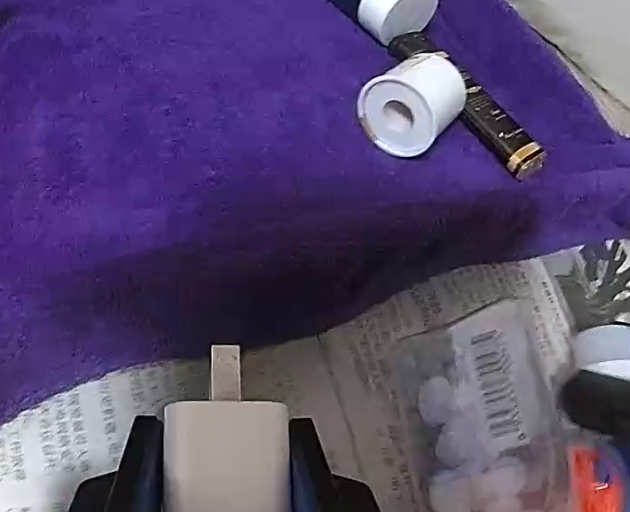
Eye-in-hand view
Of the surface at column 386, row 358 and the white roll @ column 408, row 106, which sits deeper in the scene? Answer in a sentence.
Answer:
Of the surface at column 386, row 358 and the white roll @ column 408, row 106, the one with the larger depth is the white roll @ column 408, row 106.
If I drew a straight line from the white roll @ column 408, row 106 to the white charger plug @ column 226, row 470, how long would it be? Answer in a sentence.
Answer:
The direct distance between the white roll @ column 408, row 106 and the white charger plug @ column 226, row 470 works out to 13.0 cm.
From the camera's point of view, is the surface at column 125, row 243 or the white charger plug @ column 226, row 470 farther away? Answer in a sentence.
Answer:
In terms of distance to the camera, between the white charger plug @ column 226, row 470 and the surface at column 125, row 243 the larger belongs to the surface at column 125, row 243.
Which is closest to the camera between the surface at column 342, row 137 and the purple towel @ column 142, row 177? Answer in a sentence.
Answer:
Checking the surface at column 342, row 137 against the purple towel @ column 142, row 177, the one with less depth is the purple towel @ column 142, row 177.
Find the distance between the dark brown tube @ column 497, row 124 and the camera. Answer in a sentence.
Answer:
The dark brown tube @ column 497, row 124 has a depth from the camera of 20.9 cm.
Judging from the image, how far is the dark brown tube @ column 497, row 124 from the surface at column 151, row 22? Answer in a sentence.
Answer:
Going straight from the dark brown tube @ column 497, row 124 to the surface at column 151, row 22 covers 14.2 cm.
